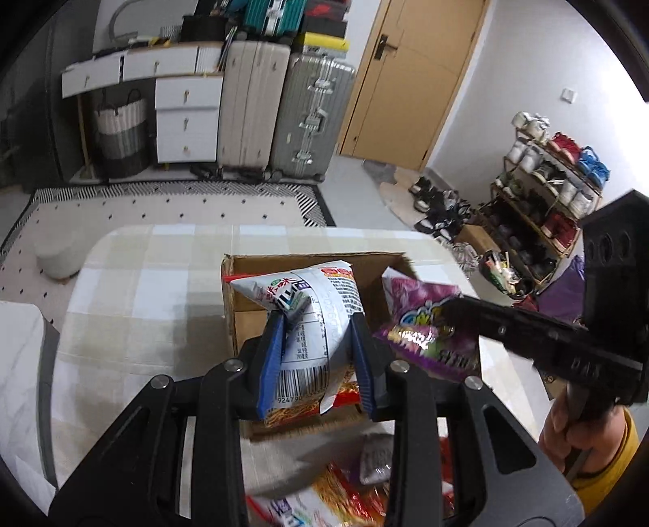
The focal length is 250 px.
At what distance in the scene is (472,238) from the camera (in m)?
1.642

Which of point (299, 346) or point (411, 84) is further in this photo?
point (411, 84)

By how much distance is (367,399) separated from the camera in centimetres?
7.3

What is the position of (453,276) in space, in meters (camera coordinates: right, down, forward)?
(0.344, 0.054, 0.559)

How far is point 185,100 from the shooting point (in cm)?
124.1

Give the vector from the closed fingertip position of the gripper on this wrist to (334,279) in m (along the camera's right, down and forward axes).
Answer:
(0.010, -0.021, 0.007)

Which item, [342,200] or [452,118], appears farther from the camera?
[452,118]

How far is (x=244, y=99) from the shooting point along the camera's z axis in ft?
4.497

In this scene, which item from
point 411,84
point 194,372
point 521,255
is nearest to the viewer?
point 194,372

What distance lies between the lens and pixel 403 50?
1.711 metres

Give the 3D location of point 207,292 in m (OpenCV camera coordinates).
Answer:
(-0.177, 0.060, 0.369)

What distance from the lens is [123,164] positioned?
4.397 ft

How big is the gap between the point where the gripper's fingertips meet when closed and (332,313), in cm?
1.5

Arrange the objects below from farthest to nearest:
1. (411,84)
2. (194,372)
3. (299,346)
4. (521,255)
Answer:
(411,84) → (521,255) → (194,372) → (299,346)

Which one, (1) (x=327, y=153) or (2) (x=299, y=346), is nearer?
(2) (x=299, y=346)

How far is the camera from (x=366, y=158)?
2.644m

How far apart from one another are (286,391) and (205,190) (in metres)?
1.686

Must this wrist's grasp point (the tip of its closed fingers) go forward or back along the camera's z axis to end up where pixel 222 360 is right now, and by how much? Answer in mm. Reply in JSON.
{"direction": "forward", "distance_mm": 170}

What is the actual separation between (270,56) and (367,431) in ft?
5.886

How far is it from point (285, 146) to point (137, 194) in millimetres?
1132

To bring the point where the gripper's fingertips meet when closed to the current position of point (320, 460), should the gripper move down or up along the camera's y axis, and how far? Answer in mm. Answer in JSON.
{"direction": "down", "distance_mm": 226}

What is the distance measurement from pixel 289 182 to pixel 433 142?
2.063 m

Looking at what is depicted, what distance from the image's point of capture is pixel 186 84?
1159mm

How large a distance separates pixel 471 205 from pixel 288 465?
2.930 metres

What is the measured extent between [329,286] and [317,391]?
56mm

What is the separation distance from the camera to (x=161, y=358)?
10.72 inches

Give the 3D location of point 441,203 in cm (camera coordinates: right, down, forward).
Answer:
(119.7, -49.9, 214.3)
